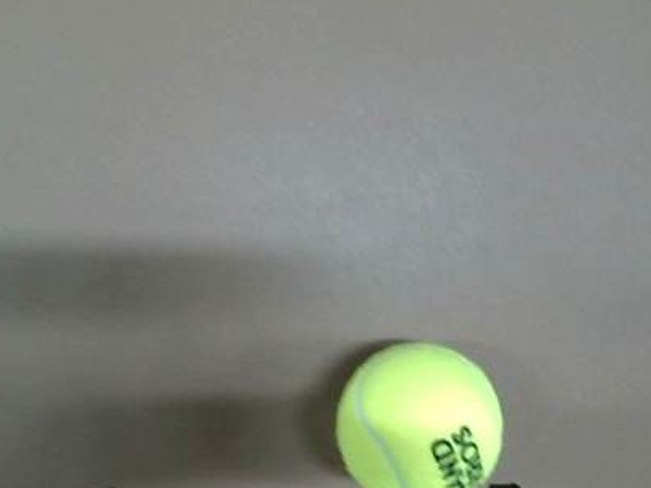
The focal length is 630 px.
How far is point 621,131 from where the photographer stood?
300mm

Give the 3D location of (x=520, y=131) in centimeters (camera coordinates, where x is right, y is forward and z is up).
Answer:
(9.2, 29.4, 5.3)

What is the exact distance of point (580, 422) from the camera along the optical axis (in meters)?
0.30

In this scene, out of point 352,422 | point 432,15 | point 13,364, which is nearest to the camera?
point 352,422

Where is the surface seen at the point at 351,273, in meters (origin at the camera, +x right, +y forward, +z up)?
(0.012, 0.285, -0.014)

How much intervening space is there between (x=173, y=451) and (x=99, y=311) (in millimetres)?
70

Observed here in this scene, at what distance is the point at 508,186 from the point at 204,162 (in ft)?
0.46

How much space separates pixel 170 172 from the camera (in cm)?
27.6

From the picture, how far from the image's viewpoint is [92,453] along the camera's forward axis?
10.74 inches

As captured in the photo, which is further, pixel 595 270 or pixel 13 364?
pixel 595 270

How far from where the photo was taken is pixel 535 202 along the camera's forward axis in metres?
0.29

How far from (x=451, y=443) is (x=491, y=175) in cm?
12.9

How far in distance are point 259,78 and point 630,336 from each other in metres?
0.22

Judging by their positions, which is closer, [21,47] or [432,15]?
[21,47]

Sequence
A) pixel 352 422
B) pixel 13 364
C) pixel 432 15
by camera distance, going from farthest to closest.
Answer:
pixel 432 15
pixel 13 364
pixel 352 422

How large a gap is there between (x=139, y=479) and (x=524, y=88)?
25.1 centimetres

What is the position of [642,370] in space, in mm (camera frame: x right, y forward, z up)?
(158, 302, -63)

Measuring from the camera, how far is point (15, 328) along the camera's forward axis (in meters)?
0.27

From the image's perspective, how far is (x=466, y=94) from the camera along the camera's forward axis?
29.1 cm

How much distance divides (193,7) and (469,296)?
7.04 inches

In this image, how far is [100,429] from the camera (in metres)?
0.27

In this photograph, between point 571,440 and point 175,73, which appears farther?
point 571,440

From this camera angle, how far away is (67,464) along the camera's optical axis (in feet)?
0.89
